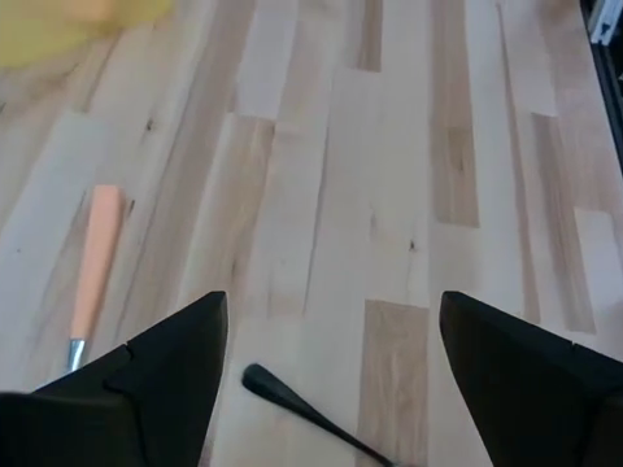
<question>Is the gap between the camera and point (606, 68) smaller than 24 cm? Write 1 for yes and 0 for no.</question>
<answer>0</answer>
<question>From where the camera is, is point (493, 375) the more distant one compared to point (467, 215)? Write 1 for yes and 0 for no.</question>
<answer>0</answer>
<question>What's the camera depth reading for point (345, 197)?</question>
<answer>approx. 34.0 cm</answer>
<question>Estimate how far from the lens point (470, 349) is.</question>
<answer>approx. 9.2 cm</answer>
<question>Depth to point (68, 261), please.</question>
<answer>approx. 28.5 cm</answer>
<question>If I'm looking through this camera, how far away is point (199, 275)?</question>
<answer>approx. 29.4 cm</answer>
